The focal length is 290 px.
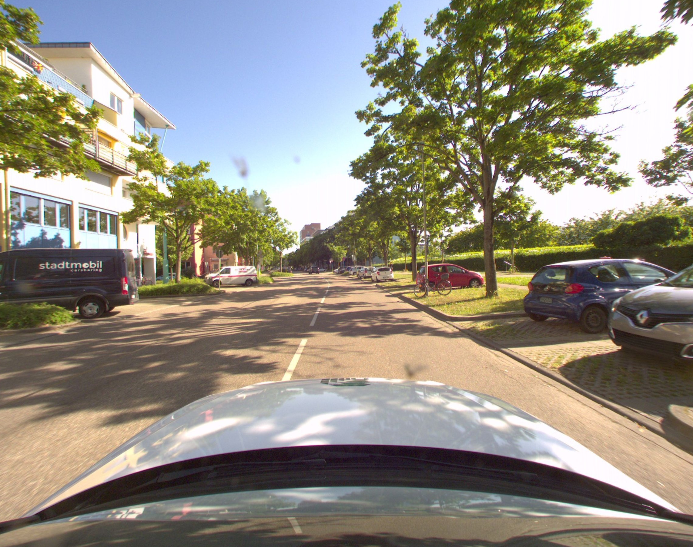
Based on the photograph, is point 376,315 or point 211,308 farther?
point 211,308

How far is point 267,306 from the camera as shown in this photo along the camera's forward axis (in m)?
12.4

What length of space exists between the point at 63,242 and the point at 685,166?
3345 centimetres

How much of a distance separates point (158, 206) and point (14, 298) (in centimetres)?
1016

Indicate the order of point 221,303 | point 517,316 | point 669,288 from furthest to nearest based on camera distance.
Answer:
point 221,303 > point 517,316 > point 669,288

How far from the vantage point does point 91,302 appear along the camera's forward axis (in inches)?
400

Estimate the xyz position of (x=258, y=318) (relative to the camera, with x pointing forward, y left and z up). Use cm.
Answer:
(941, 283, -141)

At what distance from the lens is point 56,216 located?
1800 centimetres

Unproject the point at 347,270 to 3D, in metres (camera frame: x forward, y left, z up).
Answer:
(52.79, -0.21, 0.48)

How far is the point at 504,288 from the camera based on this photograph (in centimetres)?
1327

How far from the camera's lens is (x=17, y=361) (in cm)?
550

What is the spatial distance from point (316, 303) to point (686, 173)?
16.7 metres

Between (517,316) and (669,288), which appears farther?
(517,316)

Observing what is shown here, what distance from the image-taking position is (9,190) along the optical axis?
1511 cm

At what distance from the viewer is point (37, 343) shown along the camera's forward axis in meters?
6.96

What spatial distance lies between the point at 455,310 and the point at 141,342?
27.7 ft

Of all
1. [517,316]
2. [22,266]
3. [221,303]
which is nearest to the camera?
[517,316]

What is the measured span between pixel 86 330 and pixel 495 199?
14.5 m

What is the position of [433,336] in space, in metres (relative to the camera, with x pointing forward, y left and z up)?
(6.47, -1.87, -1.35)

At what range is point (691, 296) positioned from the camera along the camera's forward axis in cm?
395

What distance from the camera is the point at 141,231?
30.8 m

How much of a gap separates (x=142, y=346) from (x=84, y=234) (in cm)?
1992

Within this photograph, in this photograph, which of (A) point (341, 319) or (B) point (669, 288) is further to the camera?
(A) point (341, 319)
